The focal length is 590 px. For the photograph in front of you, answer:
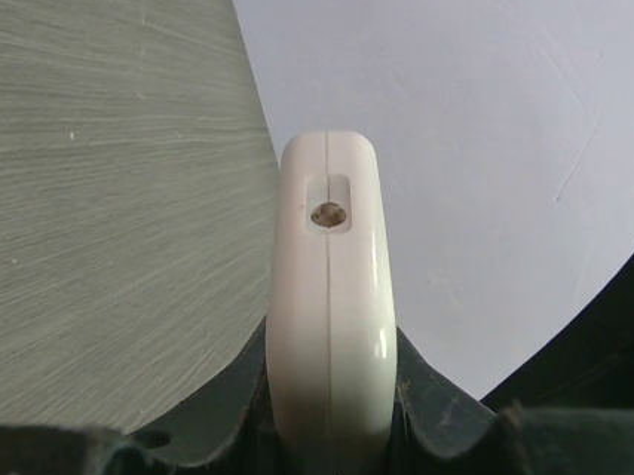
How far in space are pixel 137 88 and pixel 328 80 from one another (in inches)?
12.90

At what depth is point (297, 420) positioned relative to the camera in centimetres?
7.8

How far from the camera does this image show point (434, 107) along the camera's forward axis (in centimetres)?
68.2

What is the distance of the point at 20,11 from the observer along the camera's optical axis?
12.32 inches

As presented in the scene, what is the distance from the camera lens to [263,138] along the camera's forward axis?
66.6 cm

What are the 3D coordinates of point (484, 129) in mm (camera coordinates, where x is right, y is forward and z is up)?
(196, 676, 125)

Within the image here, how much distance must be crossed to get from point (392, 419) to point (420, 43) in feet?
2.132

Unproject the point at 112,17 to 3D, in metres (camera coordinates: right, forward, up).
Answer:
(-0.137, 0.402, 0.148)

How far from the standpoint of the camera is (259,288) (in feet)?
1.771

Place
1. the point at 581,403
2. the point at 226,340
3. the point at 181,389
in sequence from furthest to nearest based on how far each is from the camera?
the point at 226,340, the point at 181,389, the point at 581,403

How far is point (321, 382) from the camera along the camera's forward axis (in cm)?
7.6

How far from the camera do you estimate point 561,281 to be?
690 millimetres

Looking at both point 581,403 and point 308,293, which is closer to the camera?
point 308,293

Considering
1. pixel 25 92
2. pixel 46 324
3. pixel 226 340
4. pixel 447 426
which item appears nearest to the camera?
pixel 447 426

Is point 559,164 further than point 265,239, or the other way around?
point 559,164

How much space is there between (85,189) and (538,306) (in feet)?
1.831

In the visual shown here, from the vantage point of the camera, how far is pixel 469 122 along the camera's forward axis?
2.220ft

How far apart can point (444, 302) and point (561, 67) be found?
30.5 cm

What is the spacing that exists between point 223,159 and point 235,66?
0.485ft

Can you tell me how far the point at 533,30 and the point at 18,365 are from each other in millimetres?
612

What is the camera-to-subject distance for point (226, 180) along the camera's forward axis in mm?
528

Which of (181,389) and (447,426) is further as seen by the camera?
(181,389)

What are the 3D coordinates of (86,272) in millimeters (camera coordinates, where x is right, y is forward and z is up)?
(-121, 311, -19)
